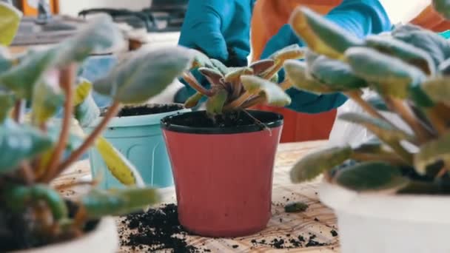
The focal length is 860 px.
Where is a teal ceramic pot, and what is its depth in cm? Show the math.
Location: (137, 148)
Edges: (94, 177), (189, 110)
Size in pixels = √((189 − 94)² + (177 − 110)²) = 116 px
True size ≈ 12.6 cm
Distance from the camera = focal length × true size ÷ size in pixels = 860 × 12.6 ÷ 116 = 93.4 cm
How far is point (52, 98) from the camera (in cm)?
55.1
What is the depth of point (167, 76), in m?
0.55
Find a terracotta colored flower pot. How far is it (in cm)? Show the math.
Location: (222, 171)
Edges: (204, 112), (234, 235)
Size in pixels = √((234 − 204)² + (235 − 112)²) = 127 px
True size ≈ 11.9 cm
Distance from the camera = focal length × true size ÷ size in pixels = 860 × 11.9 ÷ 127 = 80.6 cm
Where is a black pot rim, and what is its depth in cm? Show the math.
Location: (221, 129)
Edges: (160, 126), (282, 122)
Size in pixels = √((282 − 160)² + (126 − 122)²) = 122 px
True size ≈ 11.3 cm
Distance from the camera = focal length × true size ÷ size in pixels = 860 × 11.3 ÷ 122 = 79.7 cm
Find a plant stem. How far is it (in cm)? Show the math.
Location: (66, 120)
Edges: (48, 181), (72, 64)
Size in pixels = √((72 − 48)² + (181 − 64)²) = 119 px
True size ≈ 7.7 cm
Distance from the camera = focal length × true size ÷ size in pixels = 860 × 7.7 ÷ 119 = 55.6 cm
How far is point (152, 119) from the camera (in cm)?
92.2
